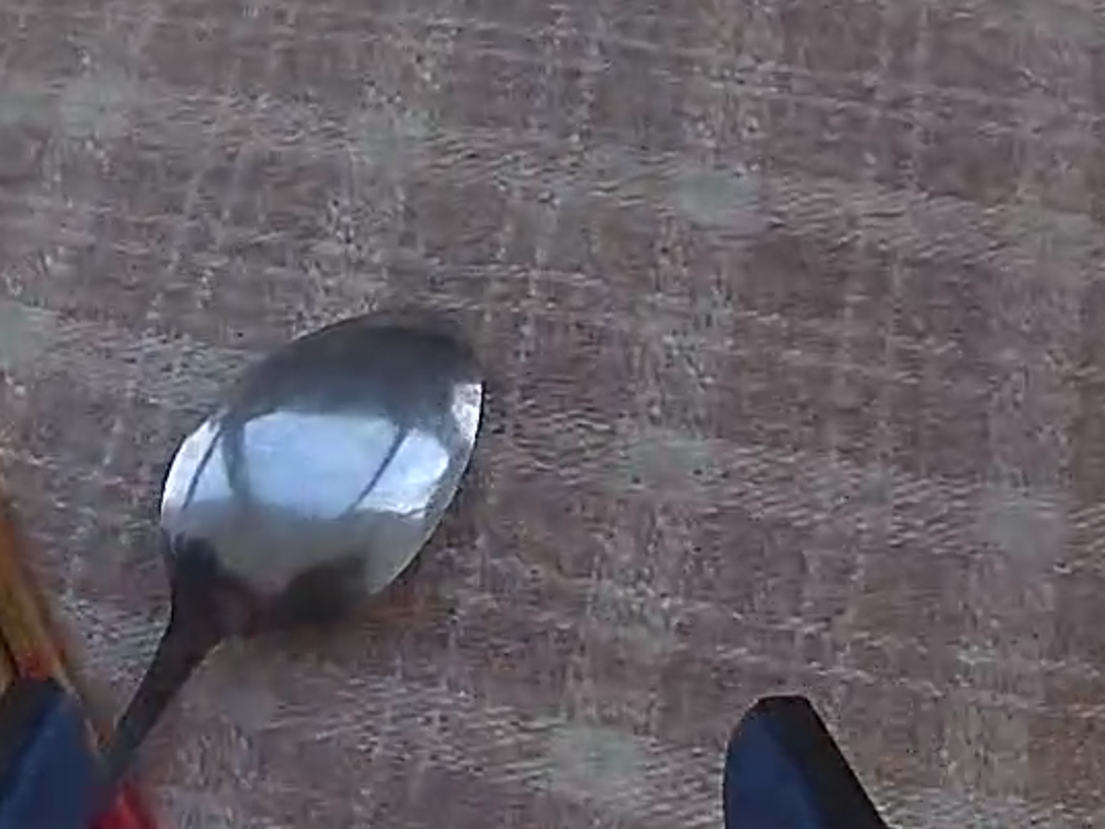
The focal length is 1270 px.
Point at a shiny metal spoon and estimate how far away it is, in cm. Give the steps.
Location: (314, 486)
Edges: (194, 431), (328, 620)
Apparent size = √((328 - 194)² + (620 - 431)²) = 232 px
Physical size ≈ 3.2 cm
Distance = focal length · physical size / apparent size = 1270 · 3.2 / 232 = 17.5 cm
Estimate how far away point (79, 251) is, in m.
0.191
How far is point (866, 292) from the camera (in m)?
0.163
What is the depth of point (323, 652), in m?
0.164
